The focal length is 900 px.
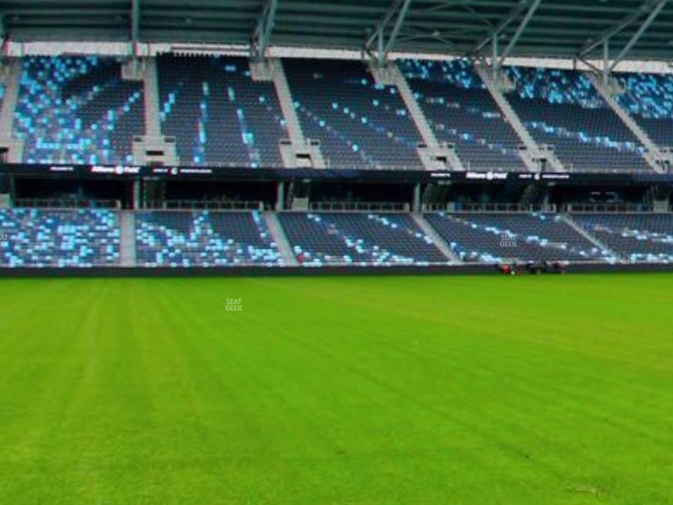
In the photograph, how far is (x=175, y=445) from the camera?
792 cm

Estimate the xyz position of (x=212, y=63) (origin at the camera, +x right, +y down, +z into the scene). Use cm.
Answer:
(-818, -1248, 5985)

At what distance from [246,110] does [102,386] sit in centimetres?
4664

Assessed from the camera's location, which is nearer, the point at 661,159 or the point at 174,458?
the point at 174,458

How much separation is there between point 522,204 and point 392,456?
52.8 m

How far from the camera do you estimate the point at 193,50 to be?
60.8 metres

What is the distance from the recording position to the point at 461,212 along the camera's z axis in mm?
56546

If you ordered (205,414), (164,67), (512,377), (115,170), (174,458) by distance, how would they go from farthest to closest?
(164,67)
(115,170)
(512,377)
(205,414)
(174,458)

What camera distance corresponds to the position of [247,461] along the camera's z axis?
7.29 m

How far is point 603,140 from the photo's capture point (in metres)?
58.6

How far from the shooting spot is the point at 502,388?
425 inches

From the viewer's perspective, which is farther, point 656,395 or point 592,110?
point 592,110

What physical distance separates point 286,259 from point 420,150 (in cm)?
1303

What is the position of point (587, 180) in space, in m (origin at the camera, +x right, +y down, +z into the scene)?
(15.63, -4.48, 55.51)

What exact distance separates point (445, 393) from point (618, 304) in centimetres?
1684

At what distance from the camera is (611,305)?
25.4 metres

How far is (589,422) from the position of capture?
8697 mm

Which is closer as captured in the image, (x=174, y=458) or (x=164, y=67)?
(x=174, y=458)

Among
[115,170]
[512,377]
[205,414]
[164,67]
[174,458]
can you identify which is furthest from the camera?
[164,67]

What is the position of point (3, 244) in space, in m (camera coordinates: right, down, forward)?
(-17.21, -0.43, 47.04)

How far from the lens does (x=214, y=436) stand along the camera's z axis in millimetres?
8258

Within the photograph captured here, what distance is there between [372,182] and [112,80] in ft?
59.4

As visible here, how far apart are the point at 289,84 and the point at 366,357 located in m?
47.4
